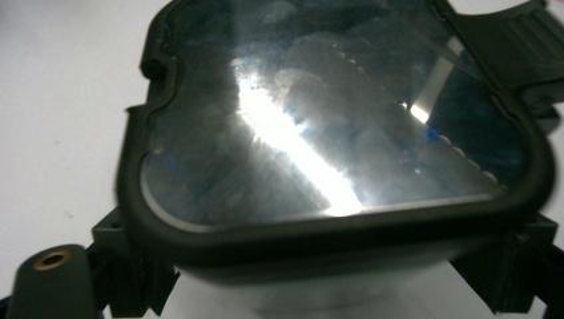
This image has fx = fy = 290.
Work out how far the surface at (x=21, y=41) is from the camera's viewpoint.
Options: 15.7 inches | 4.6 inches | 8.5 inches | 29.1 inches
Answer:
8.5 inches
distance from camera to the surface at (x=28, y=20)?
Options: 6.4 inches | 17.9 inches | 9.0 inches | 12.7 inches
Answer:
9.0 inches
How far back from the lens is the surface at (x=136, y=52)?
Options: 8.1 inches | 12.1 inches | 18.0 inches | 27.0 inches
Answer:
8.1 inches
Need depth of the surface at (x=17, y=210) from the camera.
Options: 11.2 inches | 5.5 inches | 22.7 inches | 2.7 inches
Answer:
5.5 inches
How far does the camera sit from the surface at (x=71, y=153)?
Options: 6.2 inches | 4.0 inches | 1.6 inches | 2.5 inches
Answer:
6.2 inches
